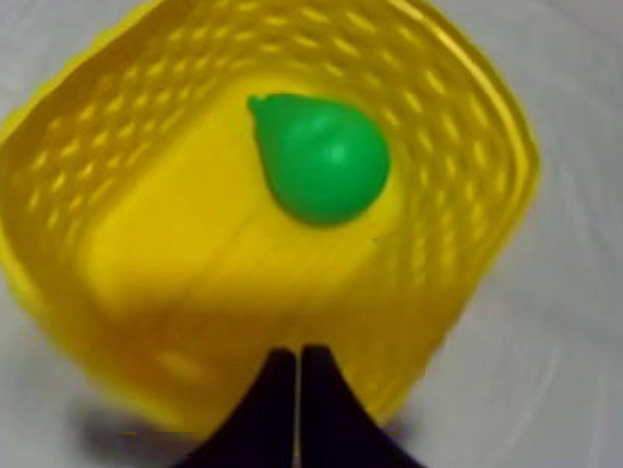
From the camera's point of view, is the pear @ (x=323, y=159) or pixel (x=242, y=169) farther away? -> Pixel (x=242, y=169), it's more distant.
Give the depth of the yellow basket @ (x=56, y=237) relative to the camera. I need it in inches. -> I'd say 10.1 inches.
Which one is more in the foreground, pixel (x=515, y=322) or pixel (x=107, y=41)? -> Pixel (x=107, y=41) is in front.
